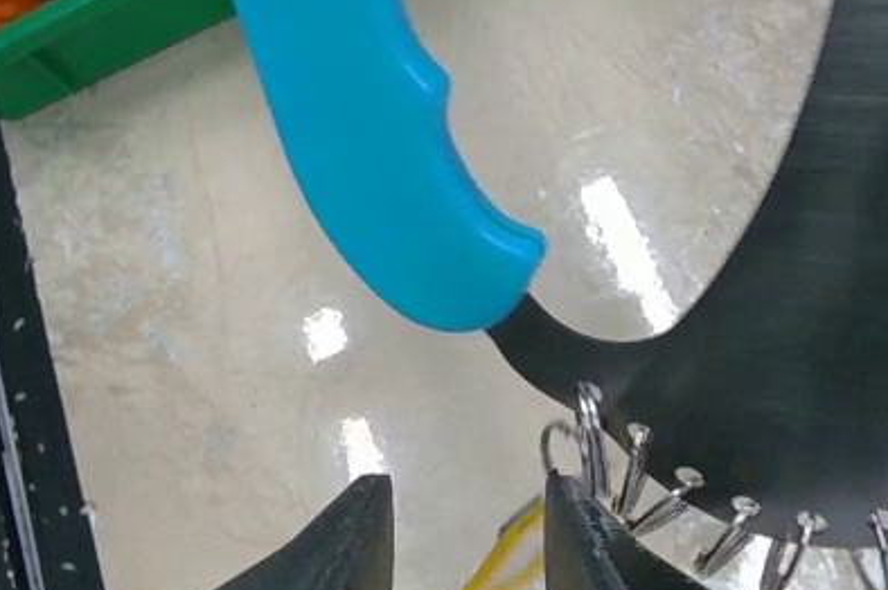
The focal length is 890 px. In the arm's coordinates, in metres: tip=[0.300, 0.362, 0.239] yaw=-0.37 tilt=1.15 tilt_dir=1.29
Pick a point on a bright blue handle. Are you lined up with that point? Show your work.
Bright blue handle: at (357, 91)
Going straight down, the gripper lands at: (577, 569)
Offset right in the picture ≈ -0.003 m
Offset up in the picture ≈ 0.044 m
Picture right, in the arm's axes = (cos(yaw), sin(yaw)) = (cos(-0.37), sin(-0.37)) = (0.932, -0.362)
Picture up, in the arm's axes = (-sin(yaw), cos(yaw)) = (0.362, 0.932)
Move = offset right × picture right + offset up × picture up = -0.003 × (0.932, -0.362) + 0.044 × (0.362, 0.932) = (0.013, 0.042) m
New position = tip + move = (0.300, 0.362) + (0.013, 0.042) = (0.313, 0.404) m
Length of the move = √(0.013² + 0.042²) = 0.044 m
Lined up (within 0.02 m)? 0.044 ≥ 0.02, so no
